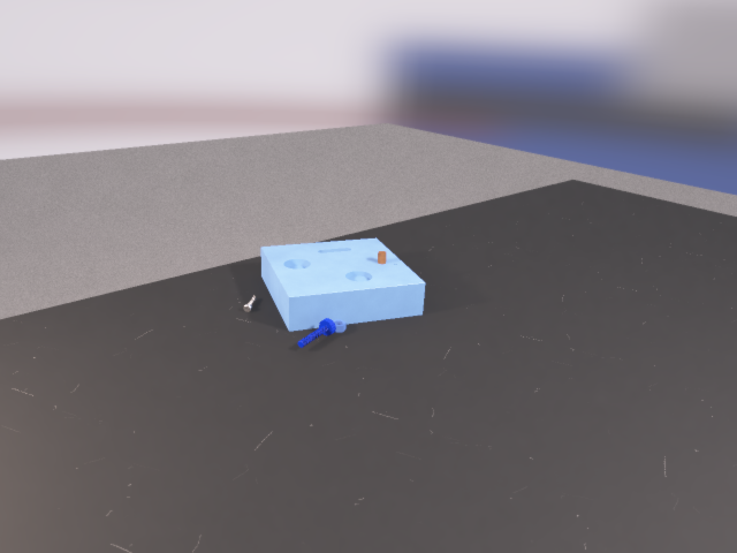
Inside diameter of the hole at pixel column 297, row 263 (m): 0.035 metres
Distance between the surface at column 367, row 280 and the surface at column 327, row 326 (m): 0.095 metres
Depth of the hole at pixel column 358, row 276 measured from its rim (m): 0.007 metres
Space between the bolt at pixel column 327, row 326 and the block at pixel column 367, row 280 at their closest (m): 0.008 metres
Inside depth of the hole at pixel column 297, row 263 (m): 0.009 metres
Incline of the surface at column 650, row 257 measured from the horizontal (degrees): 0 deg
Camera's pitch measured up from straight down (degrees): 67 deg
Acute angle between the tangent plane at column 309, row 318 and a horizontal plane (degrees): 90 deg
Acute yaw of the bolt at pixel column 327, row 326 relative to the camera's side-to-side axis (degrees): 59 deg
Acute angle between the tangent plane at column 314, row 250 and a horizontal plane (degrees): 1 deg
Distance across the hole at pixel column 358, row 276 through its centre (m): 0.033 metres
